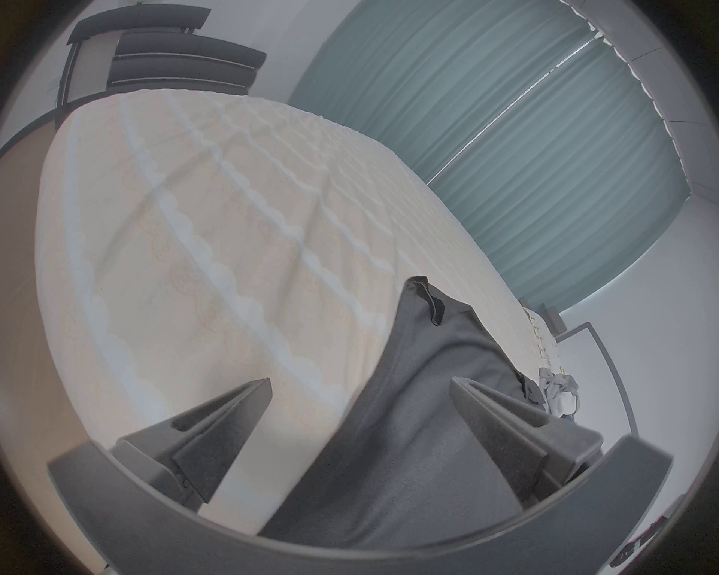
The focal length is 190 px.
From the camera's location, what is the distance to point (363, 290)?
7.44 inches

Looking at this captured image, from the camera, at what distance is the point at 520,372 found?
0.349m

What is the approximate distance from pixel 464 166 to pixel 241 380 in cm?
169.6

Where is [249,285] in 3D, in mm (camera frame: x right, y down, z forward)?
(-73, -2, 119)

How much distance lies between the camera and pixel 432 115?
1.104m

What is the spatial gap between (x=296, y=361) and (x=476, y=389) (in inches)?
3.99

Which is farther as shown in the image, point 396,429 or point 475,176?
point 475,176

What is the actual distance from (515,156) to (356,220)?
1590 millimetres

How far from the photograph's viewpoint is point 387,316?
189 millimetres

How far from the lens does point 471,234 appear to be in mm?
1416

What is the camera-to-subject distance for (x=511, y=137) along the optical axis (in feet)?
3.051

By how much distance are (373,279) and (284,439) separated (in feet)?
0.532

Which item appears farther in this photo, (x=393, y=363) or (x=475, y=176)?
(x=475, y=176)

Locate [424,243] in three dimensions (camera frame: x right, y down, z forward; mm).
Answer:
(136, -93, 385)

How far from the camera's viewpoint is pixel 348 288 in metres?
0.178

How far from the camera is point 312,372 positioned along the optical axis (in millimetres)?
118

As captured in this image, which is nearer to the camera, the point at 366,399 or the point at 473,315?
the point at 366,399

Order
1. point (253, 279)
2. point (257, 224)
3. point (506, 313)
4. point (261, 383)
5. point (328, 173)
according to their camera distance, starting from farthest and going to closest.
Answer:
point (506, 313) → point (328, 173) → point (257, 224) → point (253, 279) → point (261, 383)

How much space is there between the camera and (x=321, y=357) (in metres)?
0.128

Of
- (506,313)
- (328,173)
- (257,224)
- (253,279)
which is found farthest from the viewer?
(506,313)

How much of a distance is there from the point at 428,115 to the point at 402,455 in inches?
71.23

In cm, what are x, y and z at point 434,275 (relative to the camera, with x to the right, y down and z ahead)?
(13.0, -2.2, 32.5)

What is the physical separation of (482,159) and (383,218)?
143.9cm
